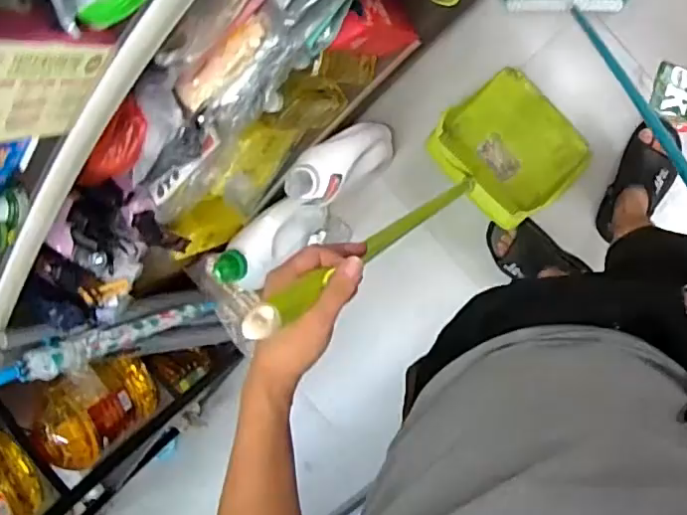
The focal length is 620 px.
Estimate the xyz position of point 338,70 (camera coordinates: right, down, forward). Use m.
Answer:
(-0.021, -0.340, 1.116)

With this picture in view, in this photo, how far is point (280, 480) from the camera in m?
0.466

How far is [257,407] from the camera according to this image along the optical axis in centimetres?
47.3

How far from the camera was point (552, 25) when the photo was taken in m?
1.136

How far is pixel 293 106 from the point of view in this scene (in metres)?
1.089

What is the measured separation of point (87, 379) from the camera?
95.6cm

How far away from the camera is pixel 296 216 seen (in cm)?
129.7

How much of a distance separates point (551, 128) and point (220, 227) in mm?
725

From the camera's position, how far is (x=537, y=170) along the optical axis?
1205 millimetres

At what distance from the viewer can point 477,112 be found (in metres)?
1.220

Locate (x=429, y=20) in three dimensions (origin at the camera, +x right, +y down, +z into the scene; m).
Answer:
(0.152, -0.468, 1.158)

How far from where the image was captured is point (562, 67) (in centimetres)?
116.5

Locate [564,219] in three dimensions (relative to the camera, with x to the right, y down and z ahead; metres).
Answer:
(0.464, -0.080, 1.238)
